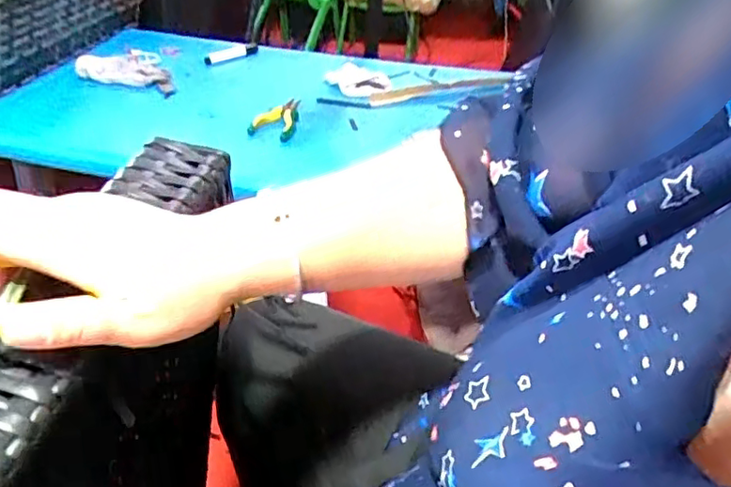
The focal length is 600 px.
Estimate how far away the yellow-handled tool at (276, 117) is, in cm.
98.5
